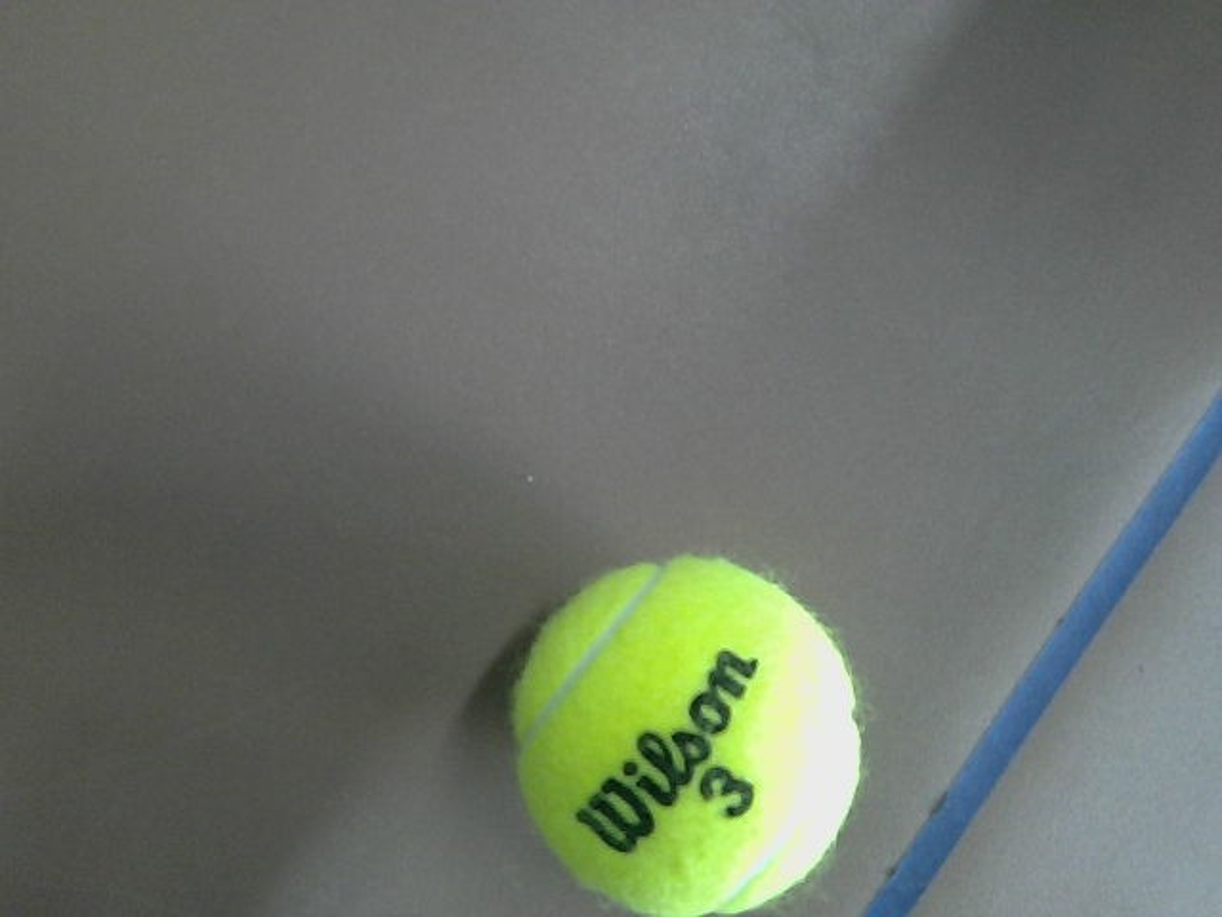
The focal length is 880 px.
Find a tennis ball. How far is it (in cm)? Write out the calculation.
Location: (684, 726)
Opposite edges: (518, 754), (852, 719)
Size in the image = √((852 - 518)² + (754 - 719)²) = 336 px
True size ≈ 6.2 cm
Distance from the camera = focal length × true size / size in the image = 880 × 6.2 / 336 = 16.2 cm
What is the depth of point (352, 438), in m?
0.202
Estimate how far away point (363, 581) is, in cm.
20.2
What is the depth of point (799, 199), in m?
0.215
